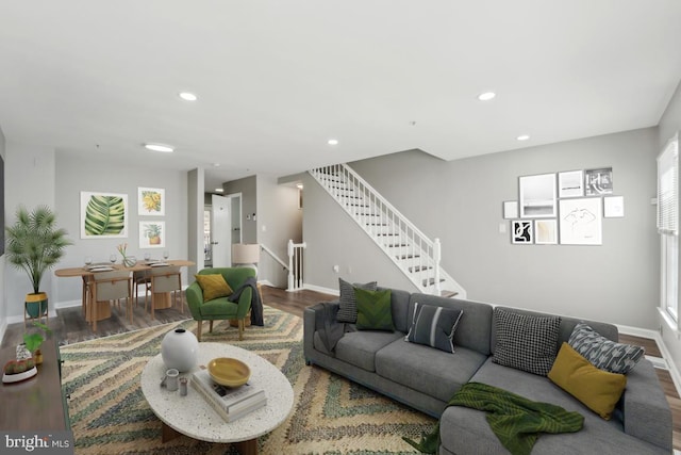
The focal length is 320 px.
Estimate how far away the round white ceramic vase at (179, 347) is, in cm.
214.5
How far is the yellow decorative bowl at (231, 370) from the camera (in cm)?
194.9
